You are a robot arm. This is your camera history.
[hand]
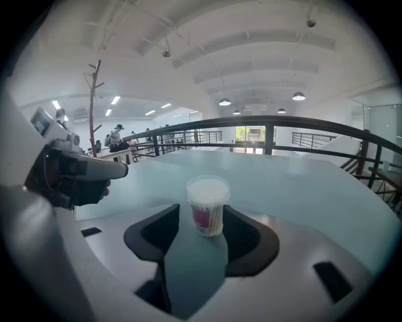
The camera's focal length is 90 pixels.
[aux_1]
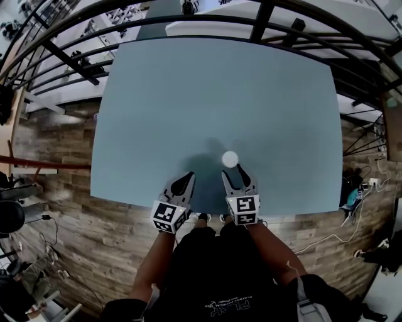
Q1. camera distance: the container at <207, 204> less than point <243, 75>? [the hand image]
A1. yes

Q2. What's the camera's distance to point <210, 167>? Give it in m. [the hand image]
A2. 0.42

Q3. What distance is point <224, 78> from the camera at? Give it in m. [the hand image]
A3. 3.51

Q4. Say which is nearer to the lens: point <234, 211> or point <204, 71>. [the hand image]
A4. point <234, 211>

